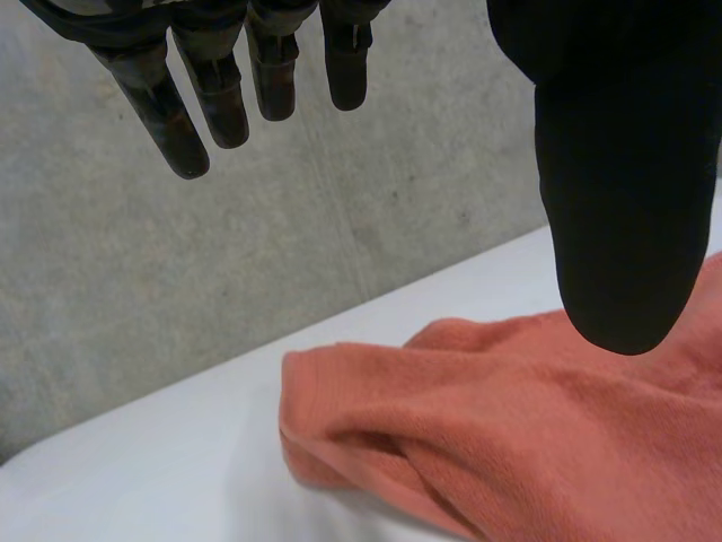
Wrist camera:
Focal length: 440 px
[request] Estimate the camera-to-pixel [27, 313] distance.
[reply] Around 589 mm.
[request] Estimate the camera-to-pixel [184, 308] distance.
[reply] Around 653 mm.
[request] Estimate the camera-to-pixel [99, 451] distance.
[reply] Around 529 mm.
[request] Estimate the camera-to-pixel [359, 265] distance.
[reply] Around 731 mm.
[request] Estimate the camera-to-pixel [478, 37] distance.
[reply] Around 732 mm.
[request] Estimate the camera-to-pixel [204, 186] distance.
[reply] Around 634 mm.
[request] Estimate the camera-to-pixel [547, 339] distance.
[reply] Pixel [547, 339] sits about 431 mm away.
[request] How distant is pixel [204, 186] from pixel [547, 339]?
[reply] It's about 492 mm.
